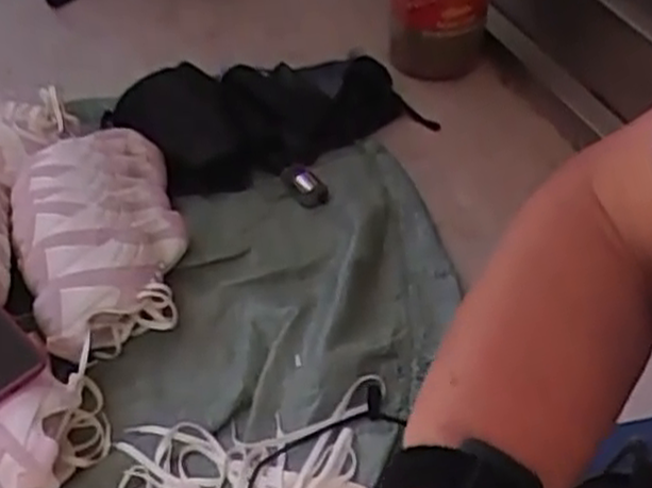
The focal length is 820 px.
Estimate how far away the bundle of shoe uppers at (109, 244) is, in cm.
107.0
